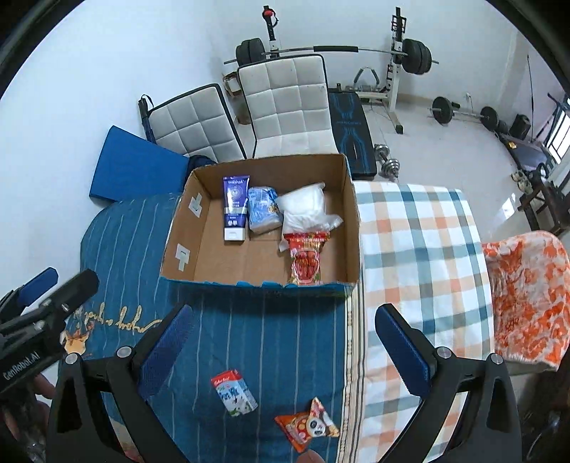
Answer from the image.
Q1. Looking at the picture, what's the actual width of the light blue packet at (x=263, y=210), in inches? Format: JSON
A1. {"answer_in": 2.8}

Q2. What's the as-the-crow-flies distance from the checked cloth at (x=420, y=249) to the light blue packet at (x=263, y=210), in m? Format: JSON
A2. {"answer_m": 0.376}

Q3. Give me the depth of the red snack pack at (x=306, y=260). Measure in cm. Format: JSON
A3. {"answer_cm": 44.8}

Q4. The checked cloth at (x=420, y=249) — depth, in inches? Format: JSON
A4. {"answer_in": 16.7}

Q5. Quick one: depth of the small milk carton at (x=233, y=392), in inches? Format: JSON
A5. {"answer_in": 14.1}

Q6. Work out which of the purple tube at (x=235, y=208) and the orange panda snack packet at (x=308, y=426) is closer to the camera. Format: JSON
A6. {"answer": "orange panda snack packet"}

